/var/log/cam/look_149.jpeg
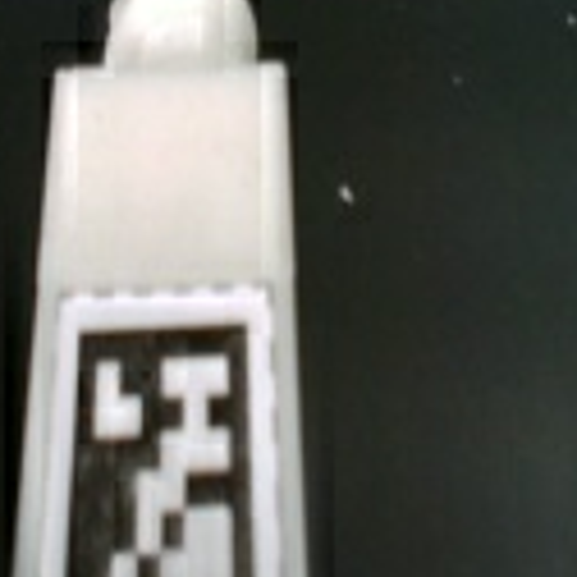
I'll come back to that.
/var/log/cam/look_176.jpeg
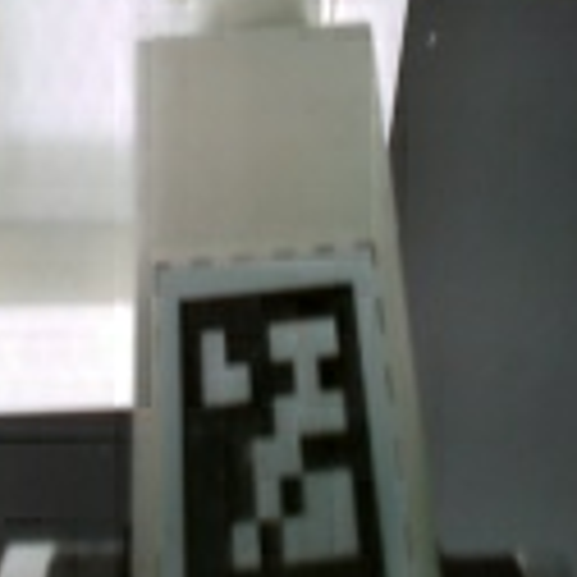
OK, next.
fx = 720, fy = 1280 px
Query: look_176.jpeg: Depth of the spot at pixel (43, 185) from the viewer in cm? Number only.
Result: 23.9
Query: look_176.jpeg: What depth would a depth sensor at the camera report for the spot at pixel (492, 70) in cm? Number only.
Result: 25.4
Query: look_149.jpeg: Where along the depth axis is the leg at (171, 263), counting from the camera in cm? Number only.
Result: 8.1
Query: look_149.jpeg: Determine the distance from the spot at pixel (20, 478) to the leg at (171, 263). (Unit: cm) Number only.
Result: 3.9
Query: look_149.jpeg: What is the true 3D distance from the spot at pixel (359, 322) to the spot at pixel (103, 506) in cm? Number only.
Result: 5.4
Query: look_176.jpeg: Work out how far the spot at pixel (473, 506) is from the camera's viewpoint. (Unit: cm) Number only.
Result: 33.6
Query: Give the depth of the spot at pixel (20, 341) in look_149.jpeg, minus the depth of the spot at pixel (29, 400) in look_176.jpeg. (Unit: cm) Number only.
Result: -12.3
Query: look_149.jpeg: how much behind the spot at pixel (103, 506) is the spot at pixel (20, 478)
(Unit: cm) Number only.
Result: 3.2
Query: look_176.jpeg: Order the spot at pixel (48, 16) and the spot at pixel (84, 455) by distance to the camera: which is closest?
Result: spot at pixel (48, 16)
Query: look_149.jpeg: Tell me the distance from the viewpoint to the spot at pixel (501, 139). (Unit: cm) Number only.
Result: 12.8
